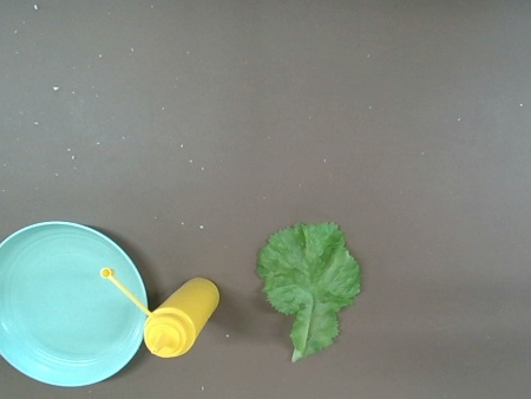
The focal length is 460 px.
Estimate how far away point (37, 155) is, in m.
0.53
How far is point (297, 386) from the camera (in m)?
0.57
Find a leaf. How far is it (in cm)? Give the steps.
Position in the image: (309, 272)
Edges: (290, 227), (335, 336)
Apparent size = √((335 − 290)² + (336 − 227)²) = 118 px
True size ≈ 14.3 cm
Depth = focal length × true size ÷ apparent size = 460 × 14.3 ÷ 118 = 55.7 cm
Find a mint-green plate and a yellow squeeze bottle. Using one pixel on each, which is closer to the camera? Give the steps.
Mint-green plate: at (57, 320), depth ≈ 55.2 cm
Yellow squeeze bottle: at (175, 325), depth ≈ 40.4 cm
Comparison: 40.4 < 55.2
Closer to the camera: yellow squeeze bottle
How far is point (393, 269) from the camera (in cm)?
54.9
